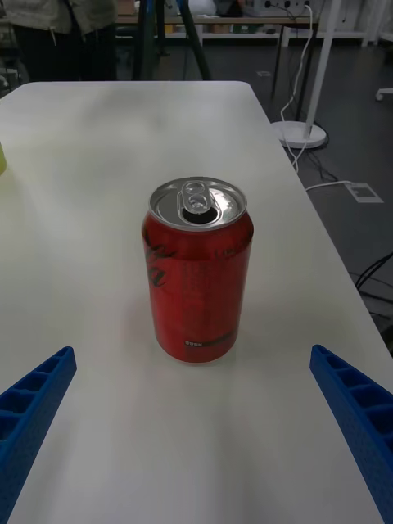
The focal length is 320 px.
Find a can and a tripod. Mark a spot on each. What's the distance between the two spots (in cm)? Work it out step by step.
Can: pixel (196, 248), depth ≈ 16.5 cm
Tripod: pixel (143, 60), depth ≈ 127.5 cm
Offset across the image ≈ 82.9 cm
Depth offset = 127.5 − 16.5 = 111.0 cm
Distance = √(offset across the image² + depth offset²) = √(82.9² + 111.0²) = 138.5 cm
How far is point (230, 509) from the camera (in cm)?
17.4
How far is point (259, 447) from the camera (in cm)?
19.7
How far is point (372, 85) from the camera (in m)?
3.395
